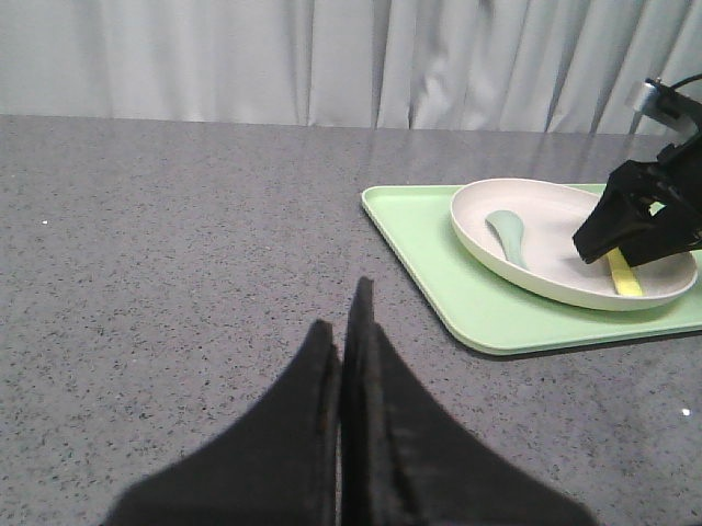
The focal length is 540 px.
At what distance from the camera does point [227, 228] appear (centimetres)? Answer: 49.7 centimetres.
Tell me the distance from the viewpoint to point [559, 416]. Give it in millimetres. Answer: 341 millimetres.
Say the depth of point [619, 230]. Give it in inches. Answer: 17.4 inches.
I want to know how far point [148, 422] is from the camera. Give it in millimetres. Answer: 299 millimetres.
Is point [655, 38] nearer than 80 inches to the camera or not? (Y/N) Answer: Y.
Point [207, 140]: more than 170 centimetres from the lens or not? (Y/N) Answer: N.
